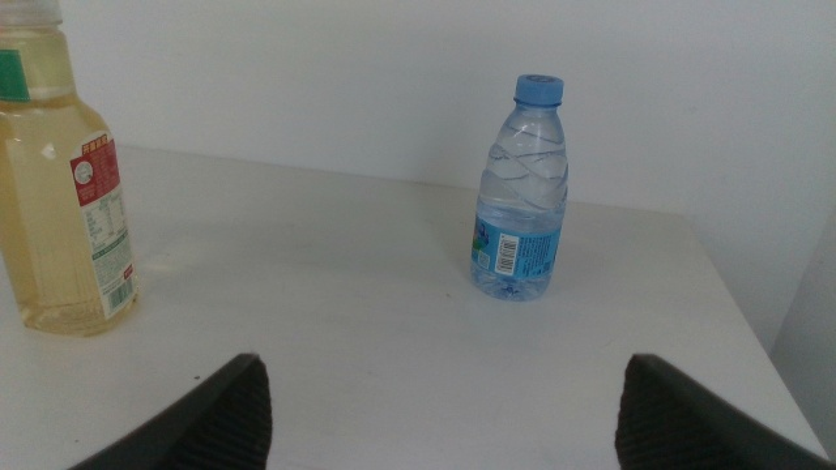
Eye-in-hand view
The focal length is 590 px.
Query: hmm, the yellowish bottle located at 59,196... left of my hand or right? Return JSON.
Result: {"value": "left"}
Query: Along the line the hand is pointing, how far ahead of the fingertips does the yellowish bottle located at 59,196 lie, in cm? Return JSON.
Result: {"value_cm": 22.0}
